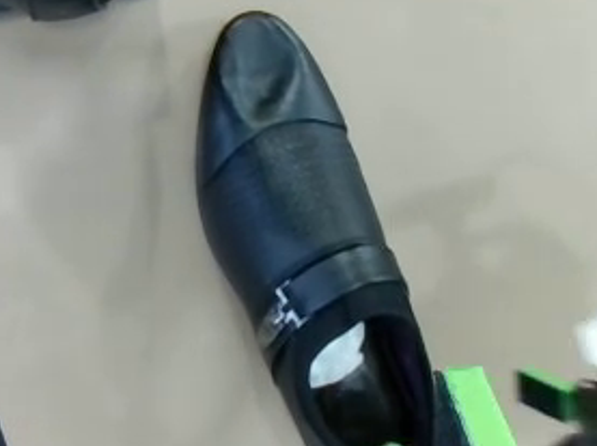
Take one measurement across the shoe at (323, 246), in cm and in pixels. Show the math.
Real size ≈ 8.4 cm
Opposite edges: (230, 281), (379, 226)
Size in pixels = √((379 - 230)² + (281 - 226)²) = 159 px
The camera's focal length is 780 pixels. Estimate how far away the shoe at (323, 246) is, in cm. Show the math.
Distance = focal length · real size / size in pixels = 780 · 8.4 / 159 = 41.2 cm
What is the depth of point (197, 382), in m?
0.460
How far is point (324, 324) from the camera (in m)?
0.381
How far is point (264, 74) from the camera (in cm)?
41.7
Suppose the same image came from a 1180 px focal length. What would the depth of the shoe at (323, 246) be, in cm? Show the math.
Distance = focal length · real size / size in pixels = 1180 · 8.4 / 159 = 62.3 cm
